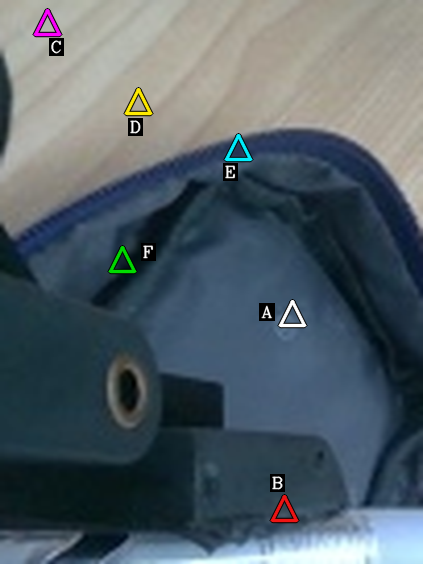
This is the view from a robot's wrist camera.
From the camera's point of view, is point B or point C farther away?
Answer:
Point C is further away.
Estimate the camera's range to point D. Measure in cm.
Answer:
24.4 centimeters or so.
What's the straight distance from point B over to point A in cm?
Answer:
They're about 15.4 centimeters apart.
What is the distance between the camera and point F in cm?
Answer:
I'd say 20.8 centimeters.
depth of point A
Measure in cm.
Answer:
Somewhere near 23.8 centimeters.
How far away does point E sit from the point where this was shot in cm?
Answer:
The depth is 20.0 centimeters.
